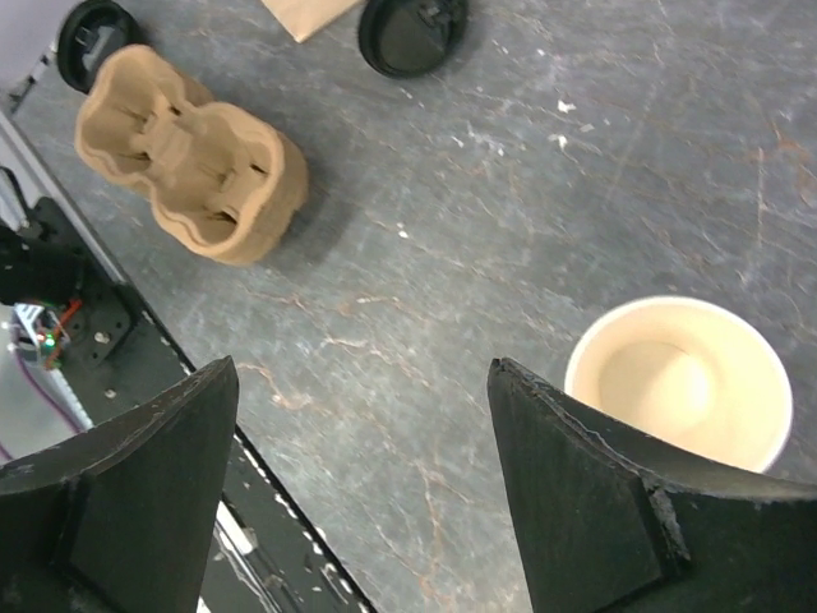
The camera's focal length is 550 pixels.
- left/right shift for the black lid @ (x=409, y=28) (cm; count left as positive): -3
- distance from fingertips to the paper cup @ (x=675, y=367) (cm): 26
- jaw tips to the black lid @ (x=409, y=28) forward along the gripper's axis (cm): 36
